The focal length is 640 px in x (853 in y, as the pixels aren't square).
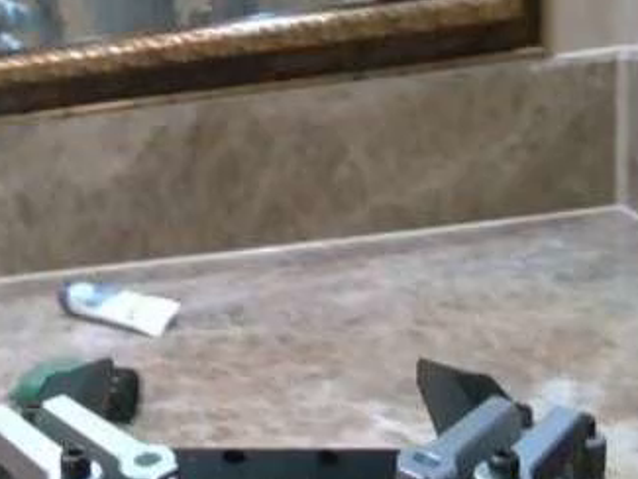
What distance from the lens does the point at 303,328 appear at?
0.510 m

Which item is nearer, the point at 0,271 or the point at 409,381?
the point at 409,381

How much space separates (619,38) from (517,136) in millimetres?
128

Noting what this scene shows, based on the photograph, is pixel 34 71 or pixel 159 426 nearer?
pixel 159 426

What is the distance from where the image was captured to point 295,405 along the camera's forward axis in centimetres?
41.8

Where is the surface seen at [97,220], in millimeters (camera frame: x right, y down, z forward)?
(-234, -14, 649)

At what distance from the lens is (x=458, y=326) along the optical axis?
499 millimetres

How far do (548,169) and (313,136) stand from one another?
0.787ft

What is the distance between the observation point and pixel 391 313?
528mm

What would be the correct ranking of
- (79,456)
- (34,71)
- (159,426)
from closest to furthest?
(79,456)
(159,426)
(34,71)

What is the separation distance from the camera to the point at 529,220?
0.680m

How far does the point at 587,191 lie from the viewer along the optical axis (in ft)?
2.269

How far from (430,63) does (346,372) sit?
30.5cm

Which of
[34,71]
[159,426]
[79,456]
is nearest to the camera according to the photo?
[79,456]

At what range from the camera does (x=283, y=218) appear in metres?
0.666

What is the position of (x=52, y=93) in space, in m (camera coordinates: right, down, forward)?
(-0.273, -0.112, 0.618)

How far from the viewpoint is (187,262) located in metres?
0.659

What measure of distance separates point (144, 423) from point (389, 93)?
14.34 inches

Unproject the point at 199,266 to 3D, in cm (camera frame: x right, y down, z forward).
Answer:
(-12.3, 2.0, 64.2)

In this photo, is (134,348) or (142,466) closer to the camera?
(142,466)

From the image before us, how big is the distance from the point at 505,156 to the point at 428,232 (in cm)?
9.7

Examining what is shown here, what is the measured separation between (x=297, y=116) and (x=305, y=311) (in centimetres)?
17.7

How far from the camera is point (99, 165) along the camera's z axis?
63.9 cm
